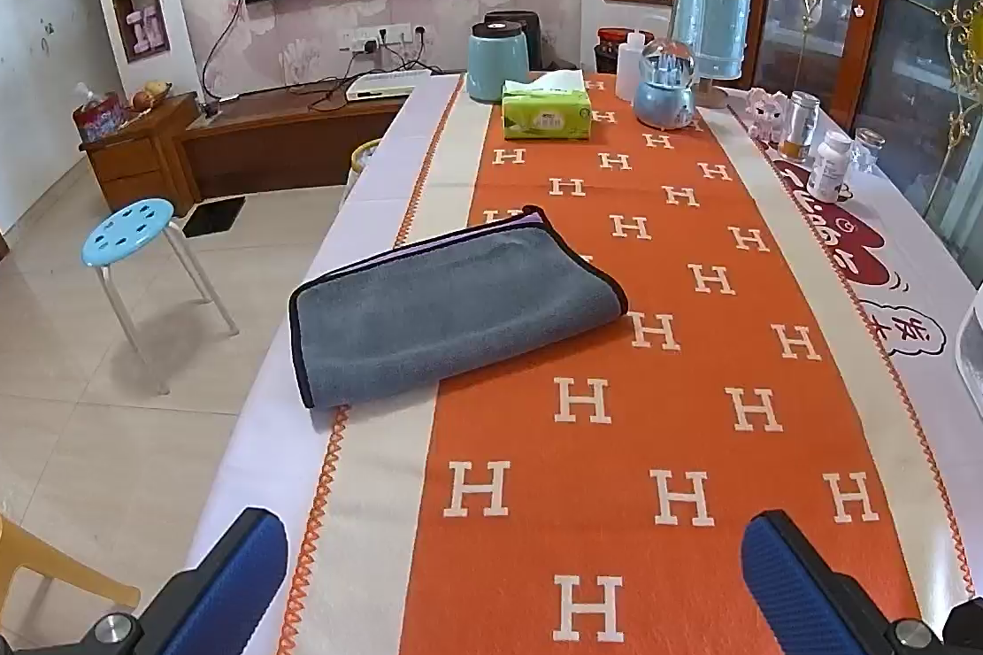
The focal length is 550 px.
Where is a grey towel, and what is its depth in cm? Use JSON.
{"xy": [455, 314], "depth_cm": 50.0}
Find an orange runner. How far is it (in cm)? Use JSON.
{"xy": [627, 469], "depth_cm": 39.8}
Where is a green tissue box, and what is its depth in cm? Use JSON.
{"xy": [545, 111], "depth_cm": 75.2}
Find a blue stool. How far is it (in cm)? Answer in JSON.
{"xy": [127, 235], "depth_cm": 120.6}
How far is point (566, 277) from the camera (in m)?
0.526
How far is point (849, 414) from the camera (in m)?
0.424
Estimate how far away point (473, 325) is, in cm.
48.8
